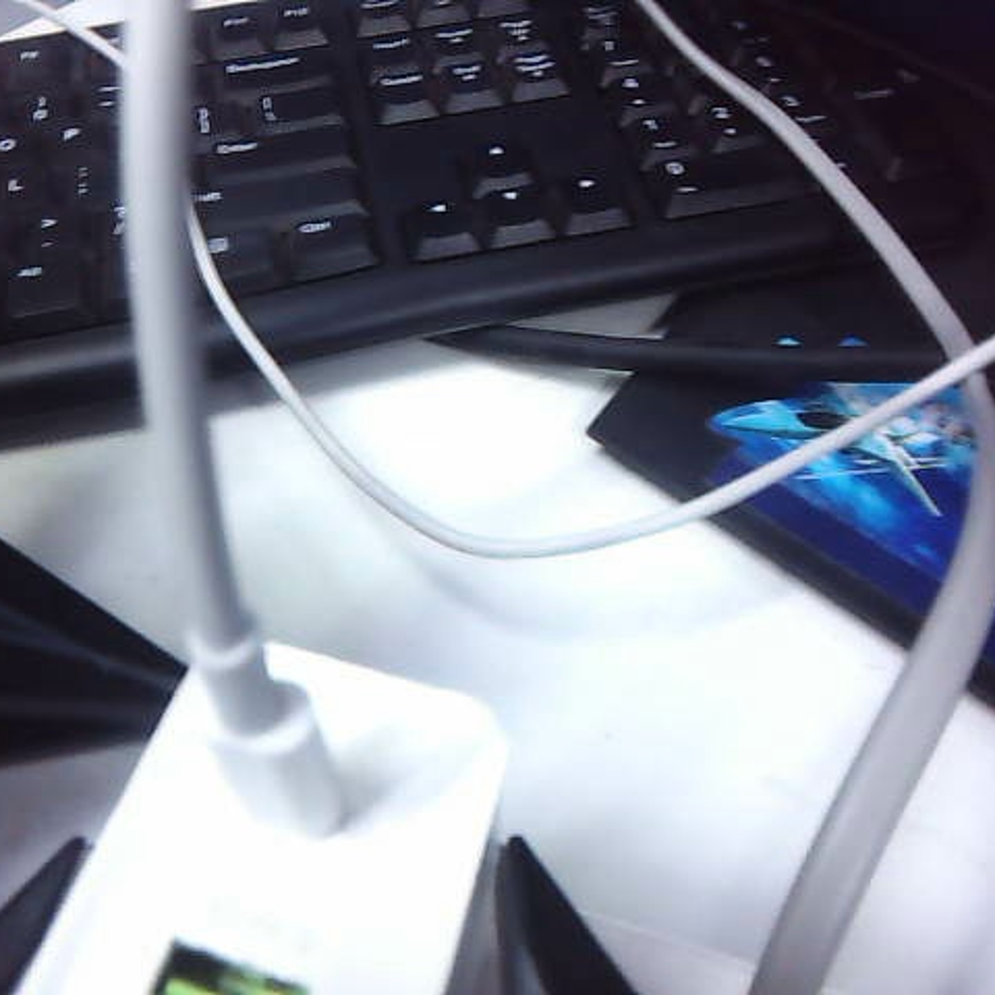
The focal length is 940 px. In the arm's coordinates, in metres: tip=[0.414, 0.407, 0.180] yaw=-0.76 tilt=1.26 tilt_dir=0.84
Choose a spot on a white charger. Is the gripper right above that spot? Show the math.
White charger: at (314, 873)
Spot straight below the gripper: (296, 861)
Offset right in the image ≈ 0.004 m
Offset up in the image ≈ -0.006 m
Image right, in the arm's axes = (cos(yaw), sin(yaw)) = (cos(-0.76), sin(-0.76)) = (0.725, -0.689)
Image up, in the arm's axes = (-sin(yaw), cos(yaw)) = (0.689, 0.725)
Move = offset right × image right + offset up × image up = 0.004 × (0.725, -0.689) + (-0.006) × (0.689, 0.725) = (-0.001, -0.007) m
Target = tip + move = (0.414, 0.407) + (-0.001, -0.007) = (0.413, 0.400) m
Distance to move = √((-0.001)² + (-0.007)²) = 0.007 m
Lined up (within 0.02 m)? 0.007 < 0.02, so yes
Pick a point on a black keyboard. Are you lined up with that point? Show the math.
Black keyboard: at (334, 168)
Spot straight below the gripper: (296, 861)
Offset right in the image ≈ -0.012 m (measured in the arm's xy plane; from this camera angle, the point appears right of the landing spot)
Offset up in the image ≈ 0.196 m
Image right, in the arm's axes = (cos(yaw), sin(yaw)) = (cos(-0.76), sin(-0.76)) = (0.725, -0.689)
Image up, in the arm's axes = (-sin(yaw), cos(yaw)) = (0.689, 0.725)
Move = offset right × image right + offset up × image up = -0.012 × (0.725, -0.689) + 0.196 × (0.689, 0.725) = (0.126, 0.150) m
Target = tip + move = (0.414, 0.407) + (0.126, 0.150) = (0.540, 0.557) m
Distance to move = √(0.126² + 0.150²) = 0.196 m
Lined up (within 0.02 m)? 0.196 ≥ 0.02, so no
